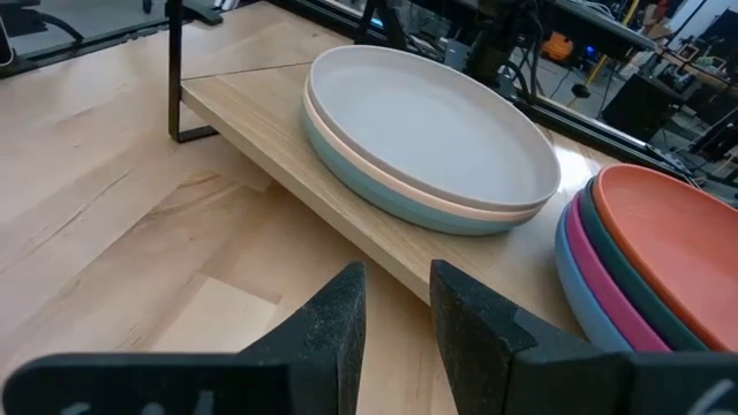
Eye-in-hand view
Question: in the photo, which way should the gripper shift sideways to get out of the way of the pink plate at pixel column 629, row 322?
Answer: Left.

Question: Which direction should the gripper move sideways to give the light-blue plate at pixel column 605, row 338 a wide berth?
Answer: Left.

Question: If we drive the gripper forward 2 inches, do the fingertips stop short of the point where they'd be even with the pink plate at pixel column 629, row 322? Yes or no?
Answer: No.

Question: Would the fingertips move past the light-blue plate at pixel column 605, row 338 with the gripper advancing 0.84 inches? Yes or no?
Answer: No.

Question: For the gripper to back away from the light-blue plate at pixel column 605, row 338, is the correct image-space direction up or down?
Answer: Up.

